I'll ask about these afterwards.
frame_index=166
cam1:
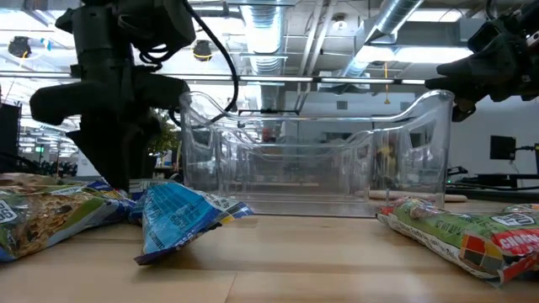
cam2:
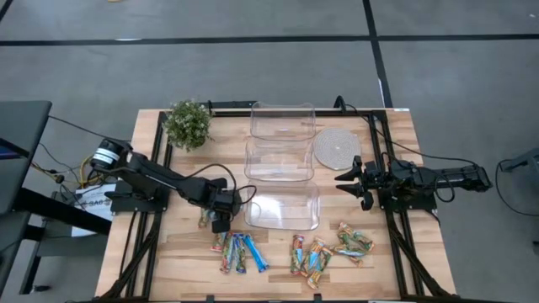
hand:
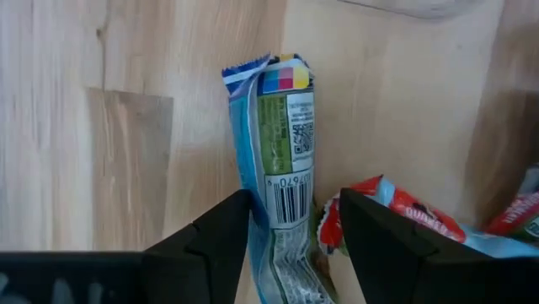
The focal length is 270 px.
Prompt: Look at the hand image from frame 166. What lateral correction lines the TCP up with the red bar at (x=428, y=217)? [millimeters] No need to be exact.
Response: The side-to-side move that centers the gripper on the red bar at (x=428, y=217) is 51 millimetres to the right.

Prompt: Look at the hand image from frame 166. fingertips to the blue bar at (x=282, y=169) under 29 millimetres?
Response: Yes.

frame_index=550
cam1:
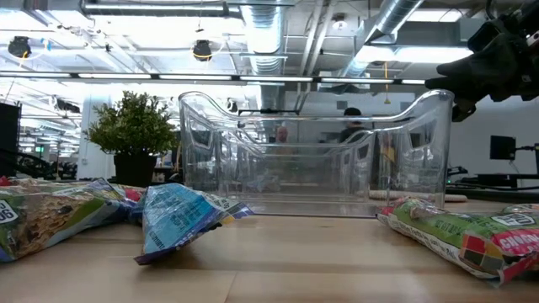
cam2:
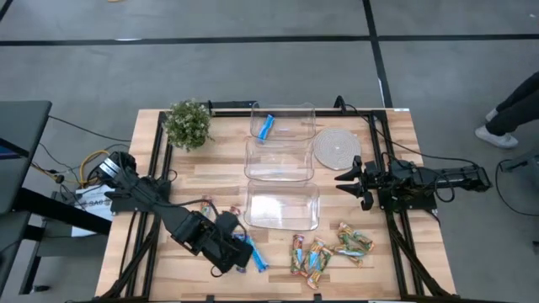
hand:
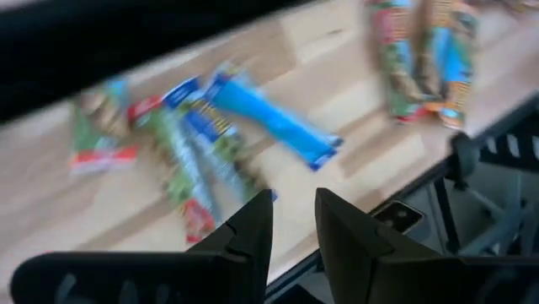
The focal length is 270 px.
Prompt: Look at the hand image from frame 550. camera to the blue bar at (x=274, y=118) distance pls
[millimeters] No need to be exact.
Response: Looking through the camera, the blue bar at (x=274, y=118) is about 248 millimetres away.

